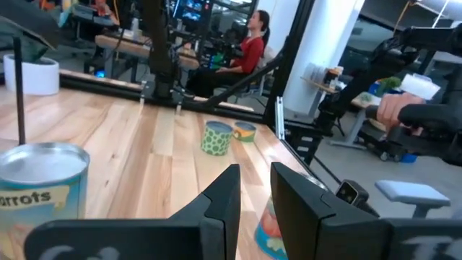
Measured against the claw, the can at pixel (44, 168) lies left.
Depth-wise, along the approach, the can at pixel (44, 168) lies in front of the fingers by 8.2 centimeters.
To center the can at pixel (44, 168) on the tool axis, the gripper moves 17.6 centimeters left and 4.4 centimeters down.
